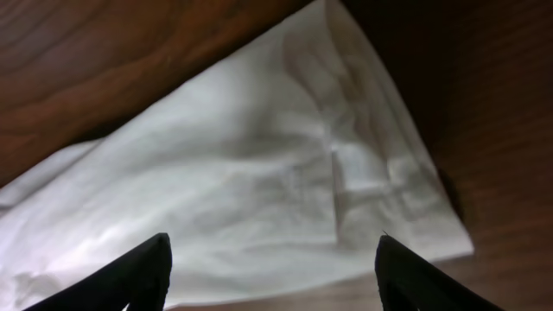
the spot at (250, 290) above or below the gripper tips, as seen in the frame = below
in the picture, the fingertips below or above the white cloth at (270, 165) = below
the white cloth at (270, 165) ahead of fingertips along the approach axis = 6 centimeters
